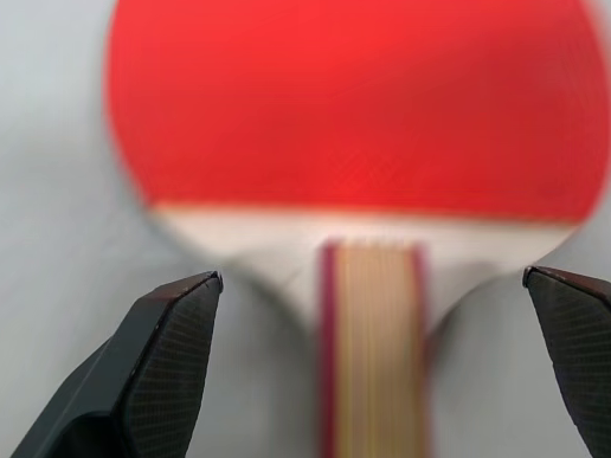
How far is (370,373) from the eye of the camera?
10.4 centimetres

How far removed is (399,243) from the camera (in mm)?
120

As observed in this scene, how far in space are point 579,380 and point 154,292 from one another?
0.079 meters

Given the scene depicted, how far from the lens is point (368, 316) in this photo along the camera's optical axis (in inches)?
4.28

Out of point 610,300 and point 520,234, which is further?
point 520,234

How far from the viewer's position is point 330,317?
10.9 centimetres

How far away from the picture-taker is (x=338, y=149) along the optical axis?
0.132 meters

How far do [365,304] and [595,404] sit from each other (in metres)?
0.050

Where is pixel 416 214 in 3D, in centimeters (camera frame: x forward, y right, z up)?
(12.7, 3.0, 0.4)

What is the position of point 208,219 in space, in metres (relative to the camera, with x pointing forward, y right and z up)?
(0.125, -0.026, 0.002)

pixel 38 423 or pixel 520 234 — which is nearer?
pixel 38 423

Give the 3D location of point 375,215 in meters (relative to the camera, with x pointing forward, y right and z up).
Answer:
(0.124, 0.019, 0.003)

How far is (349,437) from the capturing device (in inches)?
3.94

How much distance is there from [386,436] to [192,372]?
0.149ft

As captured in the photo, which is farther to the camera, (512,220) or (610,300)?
(512,220)

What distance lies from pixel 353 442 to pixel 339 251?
0.045 metres

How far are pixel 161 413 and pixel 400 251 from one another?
70mm

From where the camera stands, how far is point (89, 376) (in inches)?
2.47

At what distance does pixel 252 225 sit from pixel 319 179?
2.2cm

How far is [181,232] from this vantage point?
0.411 feet

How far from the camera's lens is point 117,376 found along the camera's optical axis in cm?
6.3
